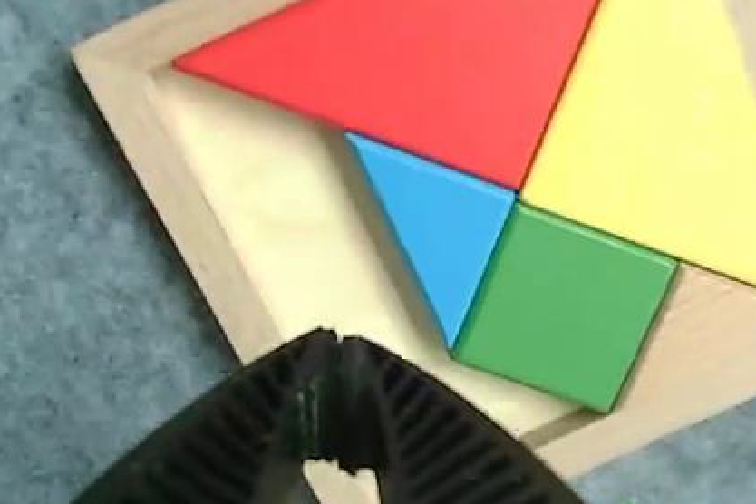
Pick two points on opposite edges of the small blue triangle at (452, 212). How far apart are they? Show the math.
Actual span ≈ 2.2 cm
Edges: (397, 240), (503, 188)
Span in pixels = √((503 − 397)² + (240 − 188)²) = 118 px
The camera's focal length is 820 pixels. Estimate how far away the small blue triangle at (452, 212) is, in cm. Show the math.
Depth = focal length × actual span ÷ span in pixels = 820 × 2.2 ÷ 118 = 15.3 cm
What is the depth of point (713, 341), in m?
0.165
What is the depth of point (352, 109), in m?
0.149
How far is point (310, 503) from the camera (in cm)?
17.7
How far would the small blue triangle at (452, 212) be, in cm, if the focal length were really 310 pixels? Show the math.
Depth = focal length × actual span ÷ span in pixels = 310 × 2.2 ÷ 118 = 5.8 cm
